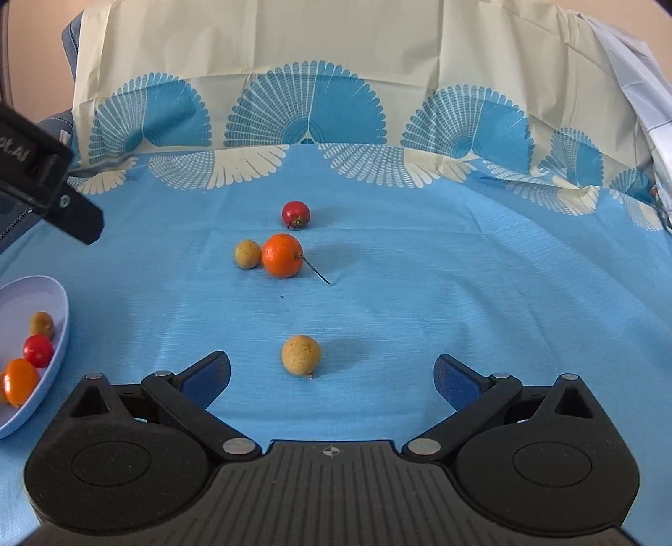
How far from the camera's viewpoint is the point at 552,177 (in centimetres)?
46.0

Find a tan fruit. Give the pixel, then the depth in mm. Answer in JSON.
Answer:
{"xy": [248, 253], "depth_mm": 273}

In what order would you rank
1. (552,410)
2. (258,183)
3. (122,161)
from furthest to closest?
(122,161), (258,183), (552,410)

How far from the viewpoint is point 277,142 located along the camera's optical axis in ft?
1.58

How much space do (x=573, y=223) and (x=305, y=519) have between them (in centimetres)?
53.2

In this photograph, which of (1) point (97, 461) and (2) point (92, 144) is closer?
(1) point (97, 461)

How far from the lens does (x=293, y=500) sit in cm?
4.3

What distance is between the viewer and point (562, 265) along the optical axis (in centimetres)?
27.7

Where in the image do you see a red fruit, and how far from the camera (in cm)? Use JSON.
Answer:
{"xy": [295, 214], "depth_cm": 31.8}

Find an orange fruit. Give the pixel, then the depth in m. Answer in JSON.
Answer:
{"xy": [282, 255], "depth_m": 0.257}

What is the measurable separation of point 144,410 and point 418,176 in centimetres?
44.3

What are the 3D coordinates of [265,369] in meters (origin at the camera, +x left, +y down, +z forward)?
(0.045, 0.058, 0.201)

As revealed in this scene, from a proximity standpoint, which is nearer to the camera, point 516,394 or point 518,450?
point 518,450

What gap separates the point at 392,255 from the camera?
0.30 m

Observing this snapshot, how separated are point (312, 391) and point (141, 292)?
18.5 centimetres

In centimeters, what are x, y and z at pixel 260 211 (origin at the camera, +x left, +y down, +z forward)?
(8.5, -8.3, 35.6)

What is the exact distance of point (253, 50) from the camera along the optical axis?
0.40m

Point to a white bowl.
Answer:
[59, 336]

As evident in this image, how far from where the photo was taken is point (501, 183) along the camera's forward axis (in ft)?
1.47

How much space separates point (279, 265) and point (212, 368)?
156 mm

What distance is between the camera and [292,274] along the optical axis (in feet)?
0.88
